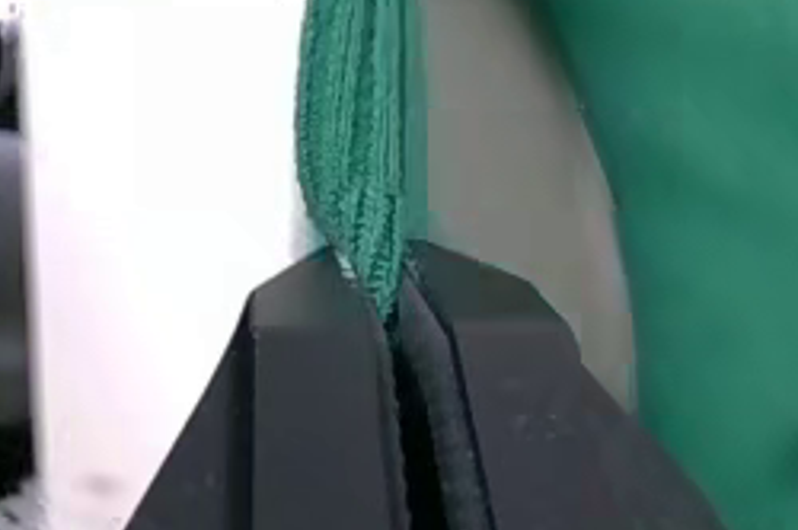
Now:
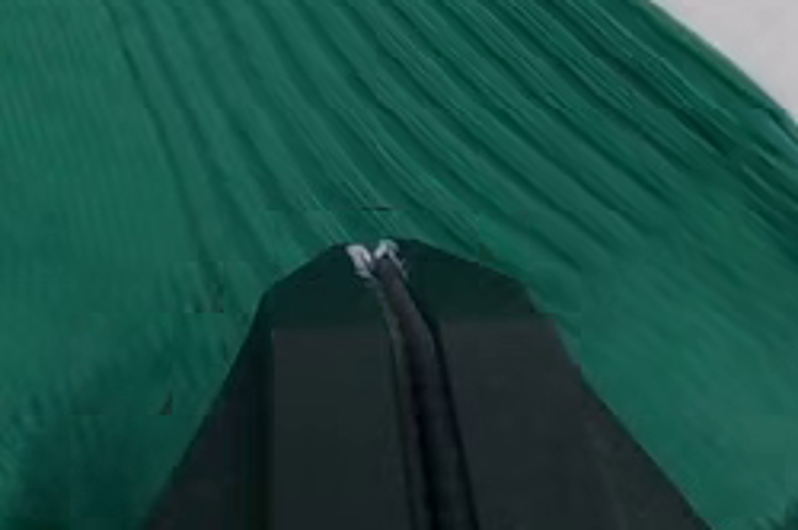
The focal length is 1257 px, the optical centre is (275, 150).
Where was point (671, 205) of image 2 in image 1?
out of view
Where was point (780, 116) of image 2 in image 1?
out of view
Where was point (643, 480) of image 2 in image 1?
on the gripper
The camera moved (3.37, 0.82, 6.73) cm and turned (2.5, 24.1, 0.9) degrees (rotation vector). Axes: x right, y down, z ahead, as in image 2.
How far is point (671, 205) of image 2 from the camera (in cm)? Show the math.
Same point in image 1: out of view, so can't triangulate
Estimated depth ≈ 10.2 cm
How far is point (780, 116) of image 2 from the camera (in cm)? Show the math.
Same point in image 1: out of view, so can't triangulate
Estimated depth ≈ 10.3 cm
